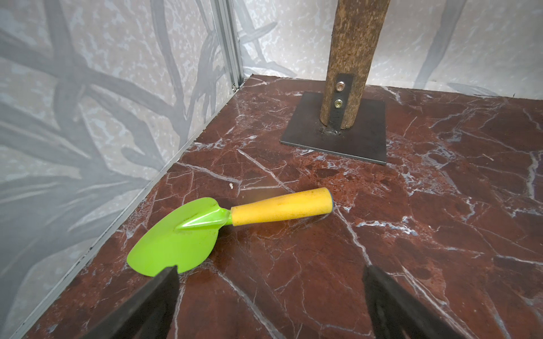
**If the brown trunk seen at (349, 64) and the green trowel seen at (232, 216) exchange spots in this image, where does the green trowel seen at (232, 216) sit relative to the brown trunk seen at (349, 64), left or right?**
Right

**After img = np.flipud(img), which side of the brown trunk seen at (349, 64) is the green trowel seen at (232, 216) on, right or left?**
Left

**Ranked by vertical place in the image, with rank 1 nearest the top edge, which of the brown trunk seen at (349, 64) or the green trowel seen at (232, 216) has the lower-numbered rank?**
The brown trunk

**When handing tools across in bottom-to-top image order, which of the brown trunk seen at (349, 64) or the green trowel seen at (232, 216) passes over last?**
The brown trunk

